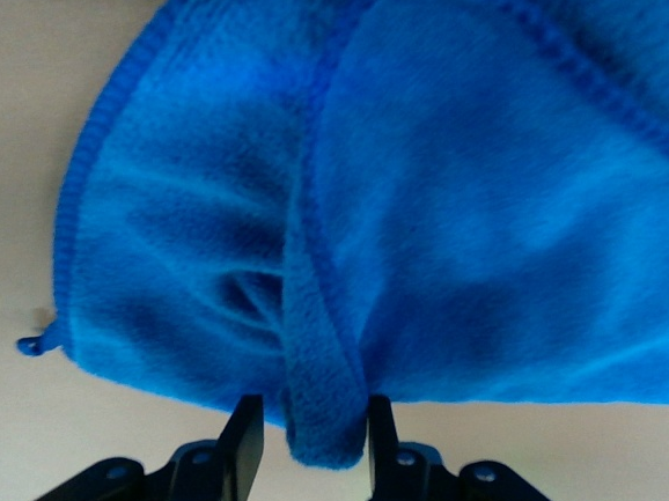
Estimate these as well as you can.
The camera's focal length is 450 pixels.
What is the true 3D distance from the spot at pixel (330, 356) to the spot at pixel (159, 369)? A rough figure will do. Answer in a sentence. The distance is about 73 mm.
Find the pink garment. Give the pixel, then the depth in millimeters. I can't see the pink garment here.
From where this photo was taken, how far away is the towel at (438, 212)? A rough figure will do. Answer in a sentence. The depth is 109 mm.
